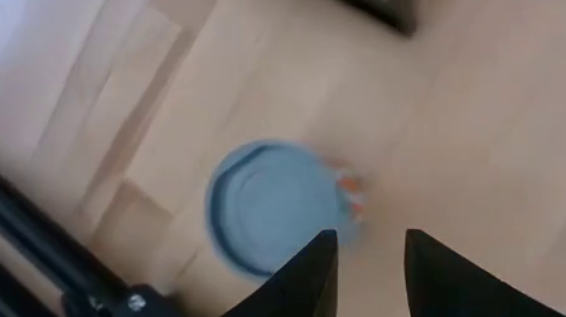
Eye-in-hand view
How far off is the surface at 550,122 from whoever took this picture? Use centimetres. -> 19.4 cm
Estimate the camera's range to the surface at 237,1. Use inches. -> 10.3 in
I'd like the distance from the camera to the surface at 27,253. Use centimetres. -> 28.2 cm
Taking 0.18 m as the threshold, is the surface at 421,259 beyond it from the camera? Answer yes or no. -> No
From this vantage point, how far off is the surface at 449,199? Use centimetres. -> 20.9 cm
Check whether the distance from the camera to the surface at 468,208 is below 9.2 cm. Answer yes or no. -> No
